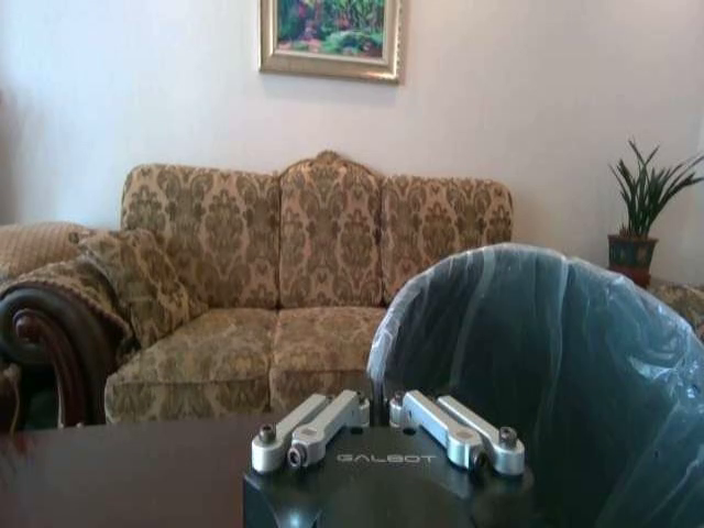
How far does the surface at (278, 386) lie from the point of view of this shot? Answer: 4.1 feet
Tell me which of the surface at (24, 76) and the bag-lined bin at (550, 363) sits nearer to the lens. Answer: The bag-lined bin at (550, 363)
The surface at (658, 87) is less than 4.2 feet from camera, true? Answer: No
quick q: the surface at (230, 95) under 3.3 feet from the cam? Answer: No
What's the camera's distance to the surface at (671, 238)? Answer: 8.4 feet
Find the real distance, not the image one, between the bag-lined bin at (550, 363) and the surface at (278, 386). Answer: 3.5 feet
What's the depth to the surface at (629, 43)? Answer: 7.7 feet
